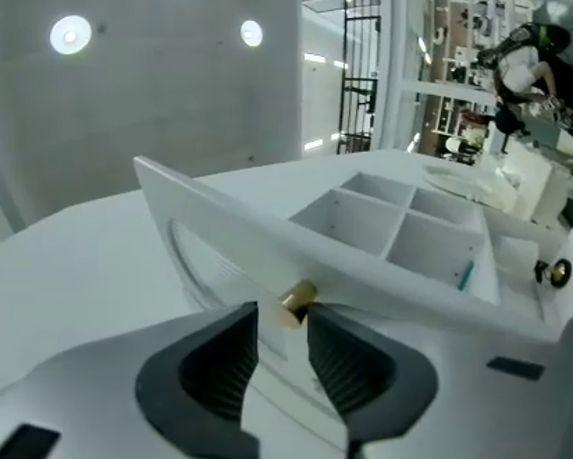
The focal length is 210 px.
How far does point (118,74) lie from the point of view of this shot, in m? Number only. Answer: 2.538
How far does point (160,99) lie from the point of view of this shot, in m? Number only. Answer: 3.350
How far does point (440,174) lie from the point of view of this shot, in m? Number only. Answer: 1.601
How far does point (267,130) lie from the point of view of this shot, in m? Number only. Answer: 5.626
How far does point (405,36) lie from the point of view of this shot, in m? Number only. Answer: 2.986
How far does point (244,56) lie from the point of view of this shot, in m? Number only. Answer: 4.107
